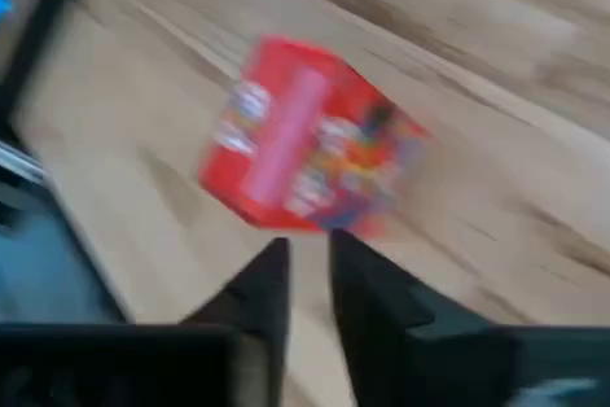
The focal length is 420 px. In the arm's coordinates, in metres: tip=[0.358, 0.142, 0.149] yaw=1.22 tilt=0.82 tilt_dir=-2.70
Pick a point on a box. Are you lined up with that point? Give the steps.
Box: pixel (314, 153)
Going straight down, the gripper lands at: (458, 248)
Error right in the image ≈ -0.027 m
Error up in the image ≈ 0.037 m
Image right, in the arm's axes = (cos(yaw), sin(yaw)) = (cos(1.22), sin(1.22)) = (0.344, 0.939)
Image up, in the arm's axes = (-sin(yaw), cos(yaw)) = (-0.939, 0.344)
Move = error right × image right + error up × image up = -0.027 × (0.344, 0.939) + 0.037 × (-0.939, 0.344) = (-0.044, -0.013) m
Goal = tip + move = (0.358, 0.142) + (-0.044, -0.013) = (0.314, 0.129) m
Length of the move = √((-0.044)² + (-0.013)²) = 0.046 m
Lined up (within 0.02 m)? 0.046 ≥ 0.02, so no
